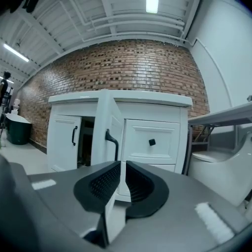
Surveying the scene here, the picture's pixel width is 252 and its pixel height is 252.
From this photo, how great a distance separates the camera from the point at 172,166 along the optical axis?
32.3 centimetres

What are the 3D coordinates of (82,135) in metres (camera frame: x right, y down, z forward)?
(-0.280, 0.062, 0.429)

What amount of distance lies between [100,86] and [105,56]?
665 mm

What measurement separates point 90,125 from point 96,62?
1265mm

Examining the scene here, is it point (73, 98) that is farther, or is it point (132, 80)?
point (132, 80)

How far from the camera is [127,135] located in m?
0.36

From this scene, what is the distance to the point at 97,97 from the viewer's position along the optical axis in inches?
14.47

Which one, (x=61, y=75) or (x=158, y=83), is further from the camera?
(x=61, y=75)

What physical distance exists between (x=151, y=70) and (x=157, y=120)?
93.1 cm

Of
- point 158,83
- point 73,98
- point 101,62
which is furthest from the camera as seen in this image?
point 101,62

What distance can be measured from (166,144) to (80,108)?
1.732 feet

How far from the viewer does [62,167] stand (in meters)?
0.40

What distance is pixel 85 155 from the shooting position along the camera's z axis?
0.42 m

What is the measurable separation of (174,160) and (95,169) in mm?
399

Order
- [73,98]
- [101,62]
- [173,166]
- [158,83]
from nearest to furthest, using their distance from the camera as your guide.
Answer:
[173,166] < [73,98] < [158,83] < [101,62]

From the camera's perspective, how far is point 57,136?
417 mm

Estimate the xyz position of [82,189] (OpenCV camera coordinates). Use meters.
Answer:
(-0.031, 0.046, 0.038)

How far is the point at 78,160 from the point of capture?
403 millimetres

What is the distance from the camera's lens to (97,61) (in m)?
1.00

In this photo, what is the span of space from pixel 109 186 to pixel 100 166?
0.090ft

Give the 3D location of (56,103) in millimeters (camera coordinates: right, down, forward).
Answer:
(-541, -178, 432)

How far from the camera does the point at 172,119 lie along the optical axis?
34.8cm

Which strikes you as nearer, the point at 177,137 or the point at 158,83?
the point at 177,137
